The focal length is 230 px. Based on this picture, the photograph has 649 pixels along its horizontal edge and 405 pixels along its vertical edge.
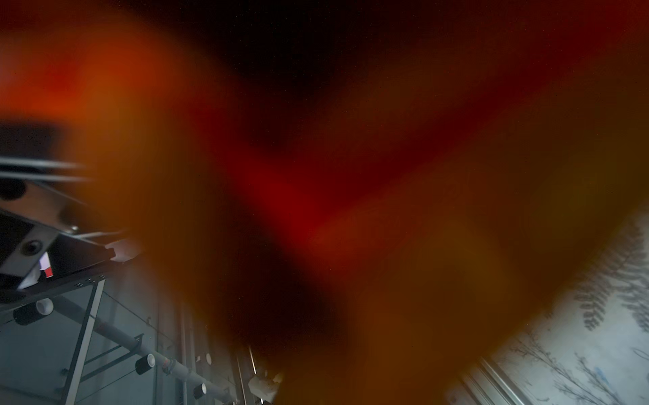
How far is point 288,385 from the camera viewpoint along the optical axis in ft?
0.199

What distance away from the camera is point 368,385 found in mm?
71

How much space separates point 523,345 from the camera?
15.6 cm

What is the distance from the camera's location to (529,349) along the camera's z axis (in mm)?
153

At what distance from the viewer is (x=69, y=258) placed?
29.8cm

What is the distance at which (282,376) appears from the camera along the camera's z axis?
0.074m

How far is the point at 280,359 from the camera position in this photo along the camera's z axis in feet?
0.245

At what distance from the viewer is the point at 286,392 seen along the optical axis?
0.194ft
